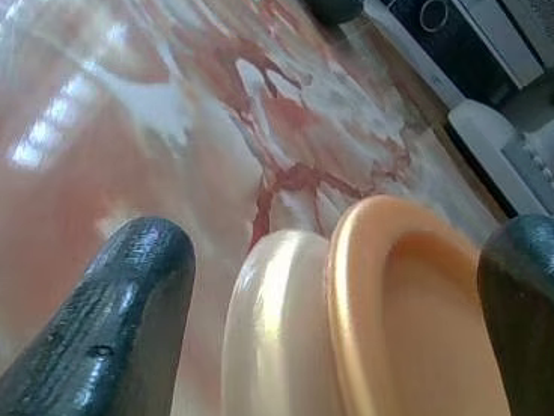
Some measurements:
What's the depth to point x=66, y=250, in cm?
Maybe 13.7 cm.
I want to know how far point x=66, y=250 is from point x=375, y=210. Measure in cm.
Around 7.0 cm.
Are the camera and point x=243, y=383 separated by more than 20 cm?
Nope
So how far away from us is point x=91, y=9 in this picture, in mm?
Maybe 208 mm.
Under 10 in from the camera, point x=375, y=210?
Yep
